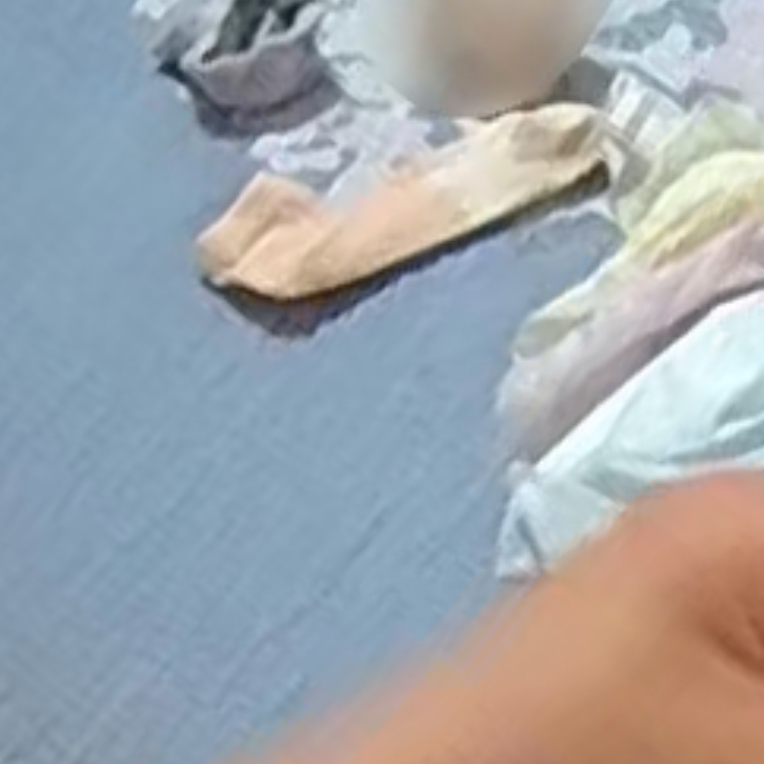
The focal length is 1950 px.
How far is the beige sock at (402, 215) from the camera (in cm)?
67.5
